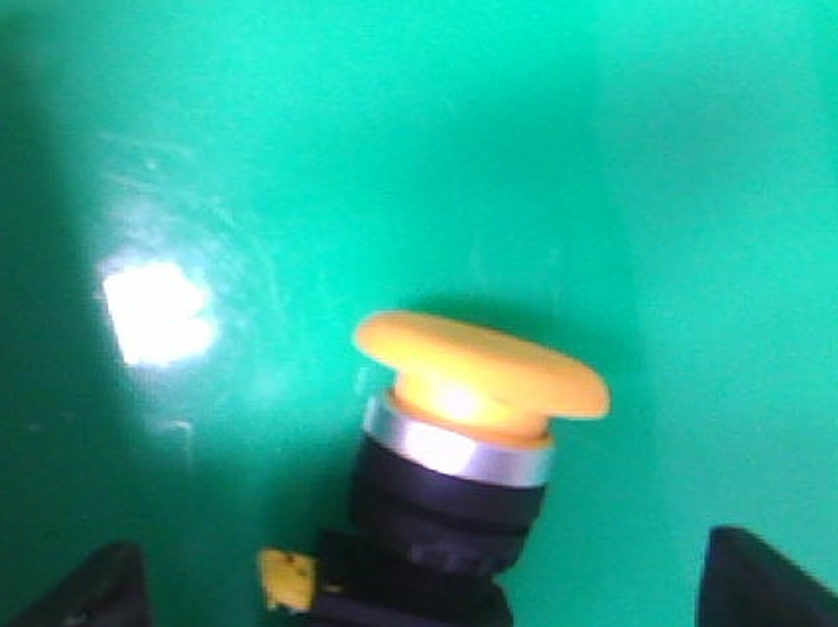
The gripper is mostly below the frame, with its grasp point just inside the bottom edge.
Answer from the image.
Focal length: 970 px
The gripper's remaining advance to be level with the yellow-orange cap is 10 millimeters.
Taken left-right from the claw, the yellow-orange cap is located 6 millimeters to the right.
